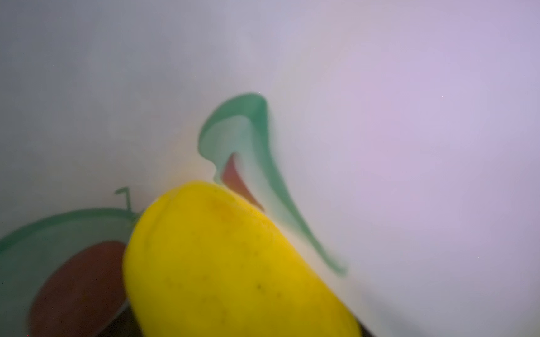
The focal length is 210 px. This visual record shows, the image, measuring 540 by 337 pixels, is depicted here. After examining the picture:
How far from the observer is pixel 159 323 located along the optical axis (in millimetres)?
68

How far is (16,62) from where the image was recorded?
59mm

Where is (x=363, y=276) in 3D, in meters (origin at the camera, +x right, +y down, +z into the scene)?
(0.069, 0.075, 0.161)

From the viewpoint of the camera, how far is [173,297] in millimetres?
70

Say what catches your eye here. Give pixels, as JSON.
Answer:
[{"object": "plastic bag", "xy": [415, 111]}]

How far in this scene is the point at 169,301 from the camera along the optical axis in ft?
0.23

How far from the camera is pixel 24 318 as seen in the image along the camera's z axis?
60 millimetres

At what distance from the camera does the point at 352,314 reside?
0.276ft

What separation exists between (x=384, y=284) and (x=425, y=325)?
0.04 meters

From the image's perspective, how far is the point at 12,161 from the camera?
5.9 cm

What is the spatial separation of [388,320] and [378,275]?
0.10 meters

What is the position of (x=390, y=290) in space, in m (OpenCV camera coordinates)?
(0.089, 0.085, 0.161)

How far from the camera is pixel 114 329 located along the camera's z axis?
0.205 ft
